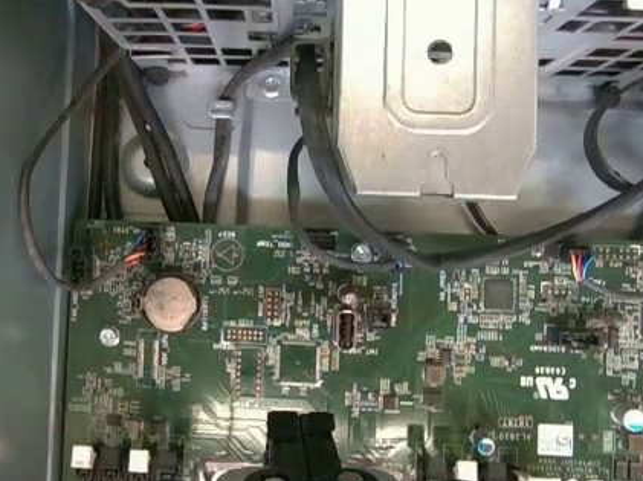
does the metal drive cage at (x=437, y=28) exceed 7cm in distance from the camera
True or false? True
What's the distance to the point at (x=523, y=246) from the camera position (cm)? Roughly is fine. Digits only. 23
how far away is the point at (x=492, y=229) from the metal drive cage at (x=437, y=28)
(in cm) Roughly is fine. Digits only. 11
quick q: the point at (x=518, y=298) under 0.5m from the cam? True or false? True
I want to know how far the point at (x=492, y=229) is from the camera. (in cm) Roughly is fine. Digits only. 24
